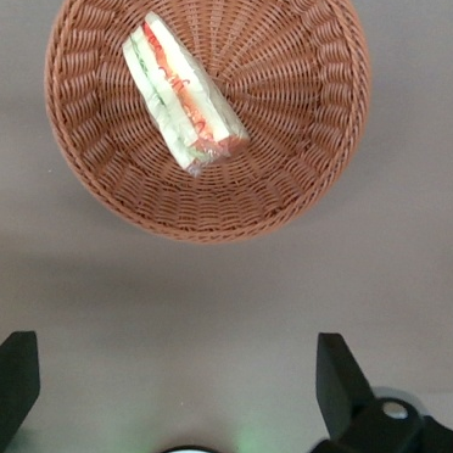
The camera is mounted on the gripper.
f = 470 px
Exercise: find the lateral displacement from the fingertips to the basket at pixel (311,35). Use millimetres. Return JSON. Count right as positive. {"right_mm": 103}
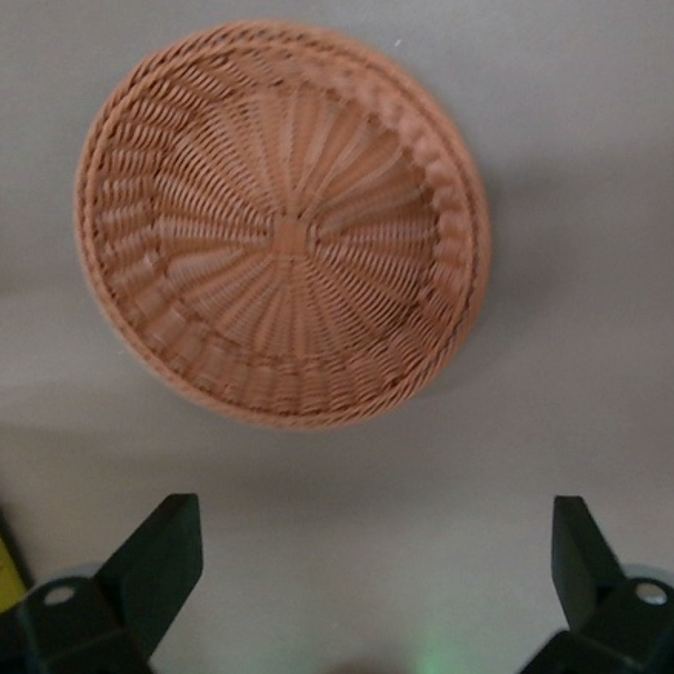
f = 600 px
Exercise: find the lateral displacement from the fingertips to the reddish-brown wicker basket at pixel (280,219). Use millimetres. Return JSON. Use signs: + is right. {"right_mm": -96}
